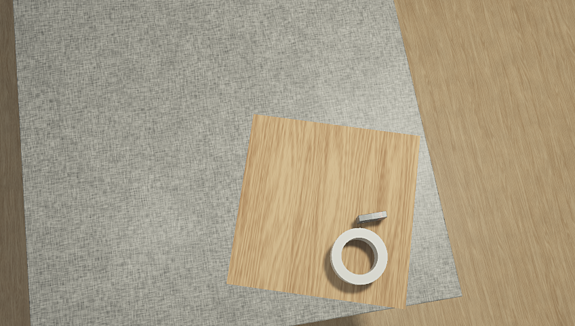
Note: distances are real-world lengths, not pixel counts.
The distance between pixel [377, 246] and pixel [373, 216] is 6 centimeters.
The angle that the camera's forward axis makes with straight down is 13°.
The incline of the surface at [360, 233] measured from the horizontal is 0°.
